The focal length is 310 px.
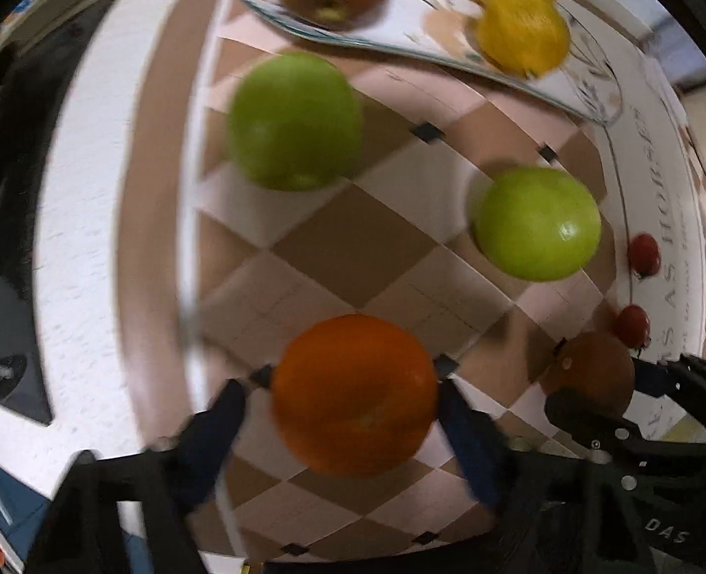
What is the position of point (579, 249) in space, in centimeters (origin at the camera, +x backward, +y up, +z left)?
(-9.5, 1.6, -8.9)

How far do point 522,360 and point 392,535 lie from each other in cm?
13.2

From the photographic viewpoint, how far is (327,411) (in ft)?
0.314

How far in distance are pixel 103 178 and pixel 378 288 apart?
0.563 feet

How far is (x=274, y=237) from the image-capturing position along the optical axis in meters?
0.135

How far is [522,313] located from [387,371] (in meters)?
0.093

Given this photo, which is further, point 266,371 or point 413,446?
point 266,371

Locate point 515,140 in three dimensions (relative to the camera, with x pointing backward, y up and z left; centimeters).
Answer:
(-14.6, 8.7, -9.6)

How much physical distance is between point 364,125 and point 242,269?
93mm

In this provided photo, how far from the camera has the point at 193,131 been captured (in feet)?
0.430

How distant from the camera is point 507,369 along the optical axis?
5.75 inches

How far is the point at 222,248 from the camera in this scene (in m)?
0.133

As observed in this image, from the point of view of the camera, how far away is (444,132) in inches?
5.59

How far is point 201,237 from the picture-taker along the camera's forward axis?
0.435 feet

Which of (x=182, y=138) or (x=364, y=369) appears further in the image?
(x=182, y=138)

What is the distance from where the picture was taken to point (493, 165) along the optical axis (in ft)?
0.474

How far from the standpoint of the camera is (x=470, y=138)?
0.471ft

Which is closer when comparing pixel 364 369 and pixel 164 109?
pixel 364 369

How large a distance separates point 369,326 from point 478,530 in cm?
17.7

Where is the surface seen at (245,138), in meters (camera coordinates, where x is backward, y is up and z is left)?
(-0.092, 0.052, 0.036)

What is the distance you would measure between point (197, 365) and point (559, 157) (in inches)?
9.55
